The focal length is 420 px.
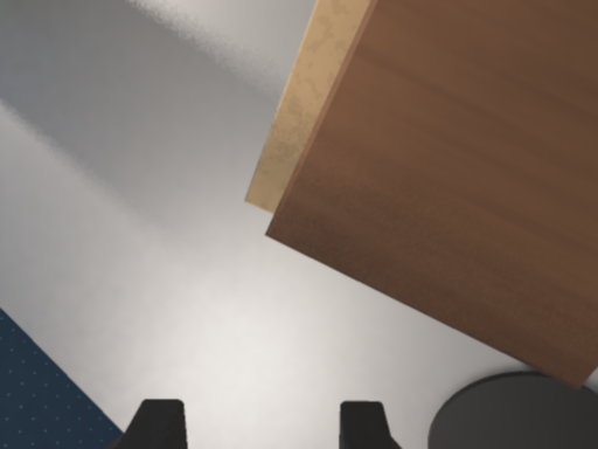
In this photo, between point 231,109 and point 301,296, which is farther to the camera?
point 301,296

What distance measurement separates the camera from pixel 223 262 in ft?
0.735

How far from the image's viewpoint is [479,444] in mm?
225

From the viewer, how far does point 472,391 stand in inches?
8.53

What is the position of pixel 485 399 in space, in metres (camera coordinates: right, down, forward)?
(0.095, 0.089, 0.217)

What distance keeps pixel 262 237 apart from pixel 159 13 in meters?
0.115

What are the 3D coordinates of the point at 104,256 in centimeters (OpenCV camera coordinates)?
(-10.8, 1.8, 23.6)

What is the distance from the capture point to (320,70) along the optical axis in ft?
0.351

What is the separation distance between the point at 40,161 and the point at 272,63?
0.136 m

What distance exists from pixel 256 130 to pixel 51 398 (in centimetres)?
47.4

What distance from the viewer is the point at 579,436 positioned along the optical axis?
214 millimetres

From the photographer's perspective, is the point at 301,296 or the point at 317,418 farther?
the point at 317,418

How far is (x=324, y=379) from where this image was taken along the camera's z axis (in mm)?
234

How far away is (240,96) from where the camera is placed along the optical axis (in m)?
0.198

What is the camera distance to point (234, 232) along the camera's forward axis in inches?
8.58
